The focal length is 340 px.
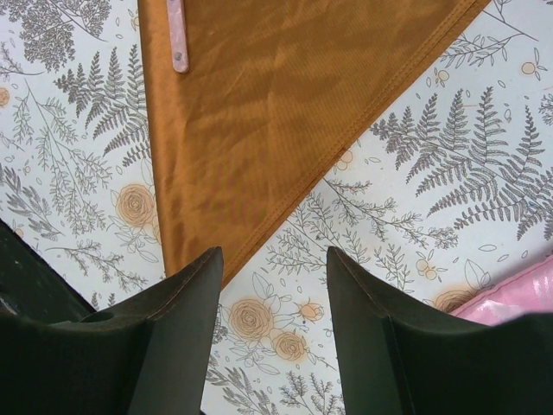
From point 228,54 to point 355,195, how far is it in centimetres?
15.4

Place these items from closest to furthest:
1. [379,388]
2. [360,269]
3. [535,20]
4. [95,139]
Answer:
[379,388] → [360,269] → [535,20] → [95,139]

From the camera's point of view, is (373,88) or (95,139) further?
(95,139)

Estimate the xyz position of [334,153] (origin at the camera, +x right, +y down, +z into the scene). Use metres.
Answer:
(0.045, -0.045, 0.266)

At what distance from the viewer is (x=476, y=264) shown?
26.1 cm

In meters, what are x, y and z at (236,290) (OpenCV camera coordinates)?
(-0.036, 0.071, 0.303)

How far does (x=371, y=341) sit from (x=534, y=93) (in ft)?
0.833

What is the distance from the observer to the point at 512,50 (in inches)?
9.36

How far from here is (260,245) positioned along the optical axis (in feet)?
0.955

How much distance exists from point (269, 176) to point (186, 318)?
20.0 cm

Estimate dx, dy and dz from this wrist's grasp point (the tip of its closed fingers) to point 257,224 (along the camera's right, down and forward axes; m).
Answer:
(-0.015, -0.008, 0.139)

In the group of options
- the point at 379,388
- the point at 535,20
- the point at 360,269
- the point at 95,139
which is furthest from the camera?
the point at 95,139

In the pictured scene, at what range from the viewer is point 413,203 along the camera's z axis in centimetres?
26.4

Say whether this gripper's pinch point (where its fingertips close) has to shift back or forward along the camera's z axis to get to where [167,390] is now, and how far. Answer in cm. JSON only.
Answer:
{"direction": "back", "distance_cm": 7.2}

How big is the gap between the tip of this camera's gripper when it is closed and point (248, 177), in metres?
0.146

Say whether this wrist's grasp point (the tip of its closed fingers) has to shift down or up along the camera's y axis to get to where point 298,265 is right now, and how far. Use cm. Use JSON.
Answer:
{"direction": "down", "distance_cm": 2.7}

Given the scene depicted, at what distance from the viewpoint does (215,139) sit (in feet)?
0.940

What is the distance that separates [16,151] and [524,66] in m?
0.443

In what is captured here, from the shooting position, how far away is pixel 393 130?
26.0cm

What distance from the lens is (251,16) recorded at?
0.880 ft

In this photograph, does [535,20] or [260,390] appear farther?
[260,390]

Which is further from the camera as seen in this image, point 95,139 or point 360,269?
point 95,139

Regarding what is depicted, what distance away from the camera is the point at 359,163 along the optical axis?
26.8 centimetres

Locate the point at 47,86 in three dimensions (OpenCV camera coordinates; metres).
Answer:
(-0.214, -0.117, 0.313)

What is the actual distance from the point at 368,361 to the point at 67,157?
0.336 meters

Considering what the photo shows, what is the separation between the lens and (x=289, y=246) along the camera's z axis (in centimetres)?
28.8

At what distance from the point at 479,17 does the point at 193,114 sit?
0.227m
